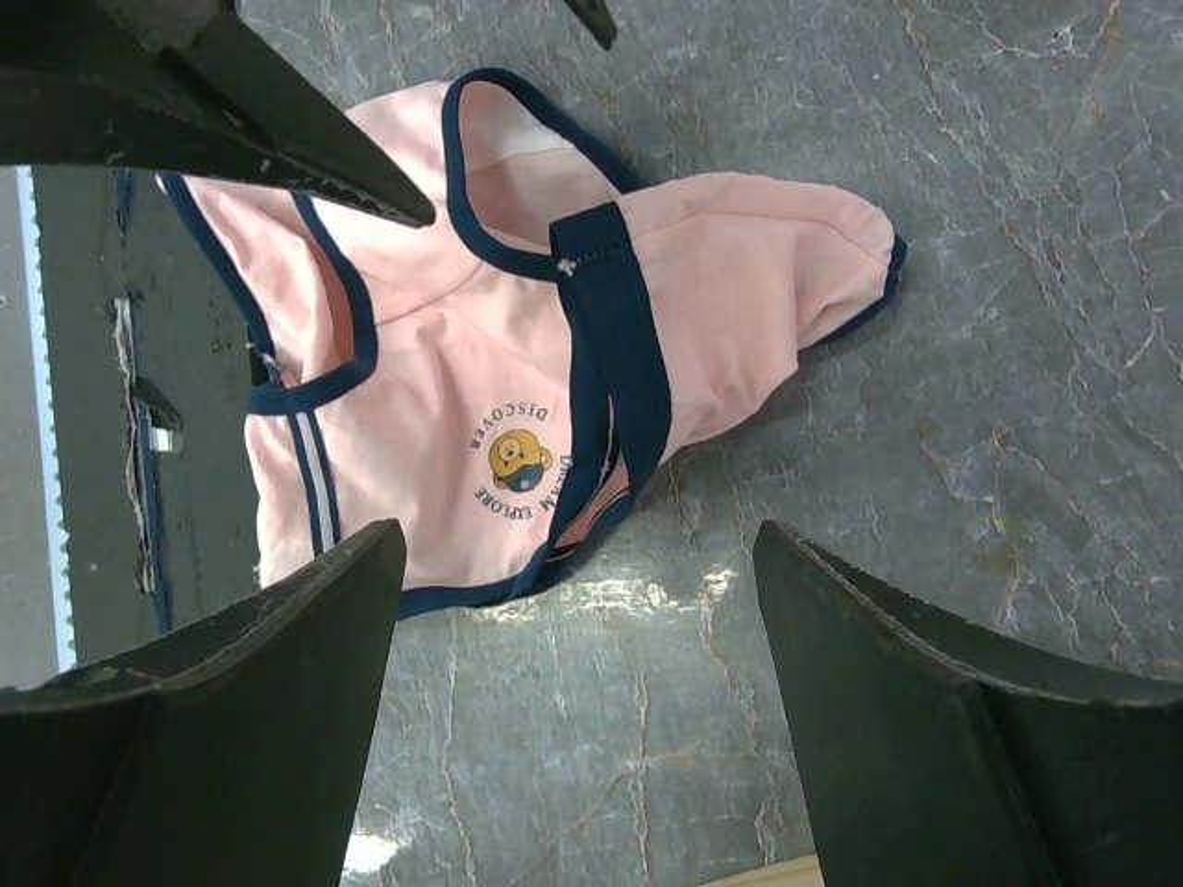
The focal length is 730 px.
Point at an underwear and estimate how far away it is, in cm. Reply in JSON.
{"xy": [721, 278], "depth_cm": 18.3}
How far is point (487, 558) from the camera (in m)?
0.253
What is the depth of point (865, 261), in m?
0.195
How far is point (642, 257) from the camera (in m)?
0.168
